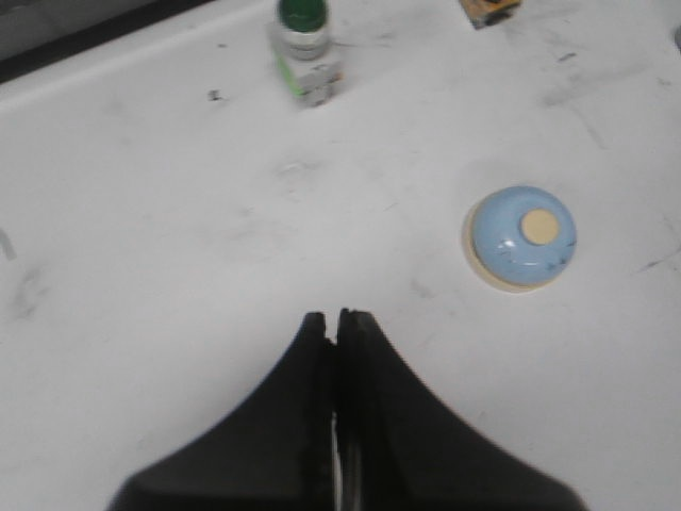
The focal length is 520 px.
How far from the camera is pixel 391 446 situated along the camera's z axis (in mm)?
68

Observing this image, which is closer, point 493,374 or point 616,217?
point 493,374

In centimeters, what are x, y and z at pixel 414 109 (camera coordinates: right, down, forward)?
(4.8, -8.0, 34.1)

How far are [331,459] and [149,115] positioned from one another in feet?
0.988

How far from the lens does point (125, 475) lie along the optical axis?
28.3 cm

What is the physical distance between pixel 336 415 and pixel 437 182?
0.243 m

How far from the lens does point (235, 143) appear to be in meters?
0.329

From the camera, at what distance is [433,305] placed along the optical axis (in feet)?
1.028

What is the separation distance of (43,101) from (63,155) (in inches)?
1.52

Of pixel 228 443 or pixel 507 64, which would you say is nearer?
pixel 228 443

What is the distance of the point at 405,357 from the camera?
30.6cm

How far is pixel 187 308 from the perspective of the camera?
0.305m

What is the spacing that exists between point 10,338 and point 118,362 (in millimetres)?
62

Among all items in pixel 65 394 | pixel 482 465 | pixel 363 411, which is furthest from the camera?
pixel 65 394

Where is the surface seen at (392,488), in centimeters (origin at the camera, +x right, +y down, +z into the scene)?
(0.6, 3.2, 6.5)

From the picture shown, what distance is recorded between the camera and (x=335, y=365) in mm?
114

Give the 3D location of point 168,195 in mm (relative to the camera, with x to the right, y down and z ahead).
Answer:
(-105, -22, 319)

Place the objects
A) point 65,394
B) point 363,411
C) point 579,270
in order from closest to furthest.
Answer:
point 363,411 < point 65,394 < point 579,270

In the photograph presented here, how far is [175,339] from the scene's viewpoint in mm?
301

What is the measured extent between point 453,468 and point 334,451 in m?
0.028

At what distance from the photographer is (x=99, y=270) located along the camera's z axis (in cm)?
30.7

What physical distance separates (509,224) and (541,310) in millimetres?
64

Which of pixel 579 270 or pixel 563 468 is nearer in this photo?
pixel 563 468
